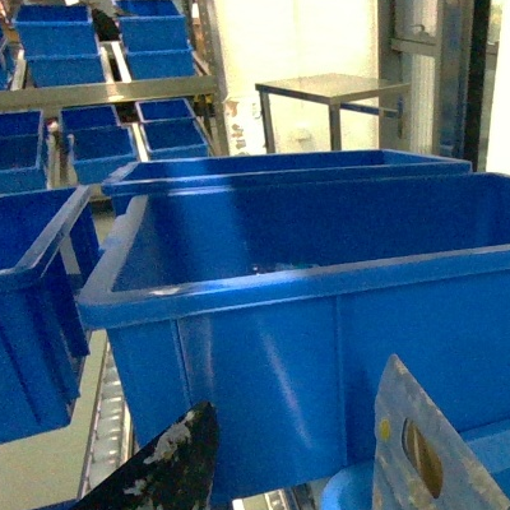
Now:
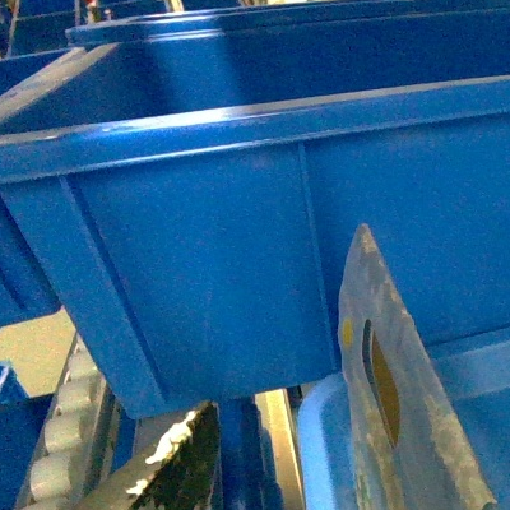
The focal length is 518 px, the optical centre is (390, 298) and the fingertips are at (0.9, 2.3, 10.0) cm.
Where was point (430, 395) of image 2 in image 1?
[465, 457]
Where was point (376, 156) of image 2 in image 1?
[388, 302]
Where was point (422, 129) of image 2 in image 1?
[421, 284]
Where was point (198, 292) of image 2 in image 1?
[250, 405]
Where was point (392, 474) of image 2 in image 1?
out of view
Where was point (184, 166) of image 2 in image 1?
[253, 312]
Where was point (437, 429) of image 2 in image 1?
[473, 476]
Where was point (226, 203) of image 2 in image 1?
[280, 339]
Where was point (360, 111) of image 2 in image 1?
[381, 274]
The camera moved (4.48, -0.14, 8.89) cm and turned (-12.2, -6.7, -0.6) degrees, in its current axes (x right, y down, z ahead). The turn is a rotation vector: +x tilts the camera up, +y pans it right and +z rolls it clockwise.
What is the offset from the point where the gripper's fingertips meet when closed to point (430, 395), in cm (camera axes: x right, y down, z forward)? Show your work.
In image 1: (465, 457)
Lens distortion: small
Corrected for the turn = (465, 457) rotated by (12.2, 6.7, 0.6) degrees = (523, 345)
Shift in x = 523 - 430 = 93 px
Pixels from centre = 523 - 390 = 133 px
Depth = (focal length * move right - pixels from centre * move ahead) / shift = (518 * 4.48 - 133 * 8.89) / 93 = (2320.64 - 1182.37) / 93 = 1138.27 / 93 = 12.2 cm
Right of the camera = (x - centre x) * depth / focal length = (430 - 390) * 12.2 / 518 = 0.9 cm
Down from the camera = (y - centre y) * depth / focal length = (395 - 298) * 12.2 / 518 = 2.3 cm
Offset = (right, down, depth) - fingertips = (0.9, 2.3, 12.2) - (0.9, 2.3, 10.0) = (0.0, 0.0, 2.2) cm
Between the fingers? no
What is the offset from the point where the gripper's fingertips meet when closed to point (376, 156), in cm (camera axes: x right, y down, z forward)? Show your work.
In image 1: (388, 302)
Lens distortion: small
Corrected for the turn = (388, 302) rotated by (12.2, 6.7, 0.6) degrees = (450, 190)
Shift in x = 450 - 376 = 74 px
Pixels from centre = 450 - 390 = 60 px
Depth = (focal length * move right - pixels from centre * move ahead) / shift = (518 * 4.48 - 60 * 8.89) / 74 = (2320.64 - 533.4) / 74 = 1787.24 / 74 = 24.2 cm
Right of the camera = (x - centre x) * depth / focal length = (376 - 390) * 24.2 / 518 = -0.7 cm
Down from the camera = (y - centre y) * depth / focal length = (156 - 298) * 24.2 / 518 = -6.6 cm
Offset = (right, down, depth) - fingertips = (-0.7, -6.6, 24.2) - (0.9, 2.3, 10.0) = (-1.6, -8.9, 14.2) cm
Between the fingers? no
